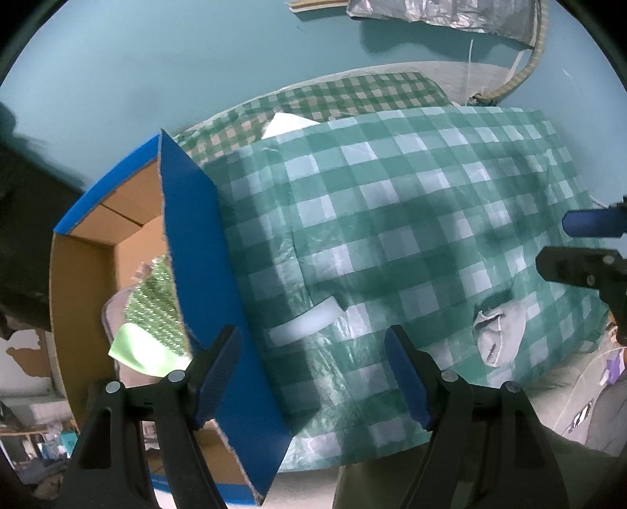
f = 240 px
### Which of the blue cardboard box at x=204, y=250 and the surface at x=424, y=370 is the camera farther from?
The blue cardboard box at x=204, y=250.

